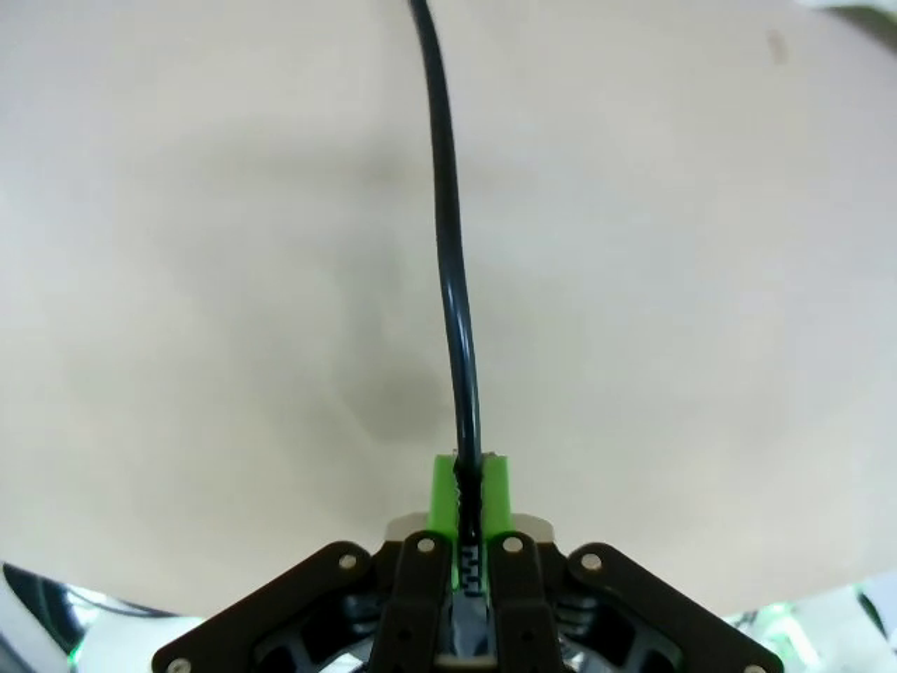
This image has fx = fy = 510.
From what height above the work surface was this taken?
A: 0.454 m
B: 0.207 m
B
